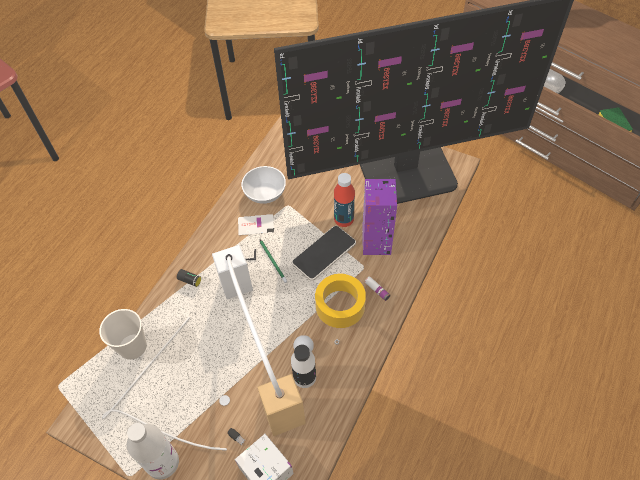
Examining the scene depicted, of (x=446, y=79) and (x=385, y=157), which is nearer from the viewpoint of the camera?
(x=446, y=79)

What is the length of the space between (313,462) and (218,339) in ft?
1.096

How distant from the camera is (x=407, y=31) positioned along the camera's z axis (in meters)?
1.239

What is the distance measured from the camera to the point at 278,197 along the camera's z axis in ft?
5.105

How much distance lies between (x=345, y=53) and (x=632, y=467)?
155.1 cm

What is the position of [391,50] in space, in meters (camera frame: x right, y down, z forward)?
(0.143, -0.379, 1.268)

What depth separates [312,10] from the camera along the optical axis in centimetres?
247.9

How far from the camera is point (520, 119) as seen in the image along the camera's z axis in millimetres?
1549

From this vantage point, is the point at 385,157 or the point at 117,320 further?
the point at 385,157

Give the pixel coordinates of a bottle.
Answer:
(152, 450)

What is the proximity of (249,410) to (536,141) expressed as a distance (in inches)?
71.19

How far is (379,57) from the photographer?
4.183 ft

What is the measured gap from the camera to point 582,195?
8.249 feet

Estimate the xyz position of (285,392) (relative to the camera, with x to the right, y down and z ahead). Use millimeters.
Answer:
(-64, 282, 1170)

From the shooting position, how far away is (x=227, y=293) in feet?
4.619

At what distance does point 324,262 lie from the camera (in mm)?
1469

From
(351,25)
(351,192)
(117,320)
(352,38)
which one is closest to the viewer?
(352,38)

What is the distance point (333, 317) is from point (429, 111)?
51.7 centimetres
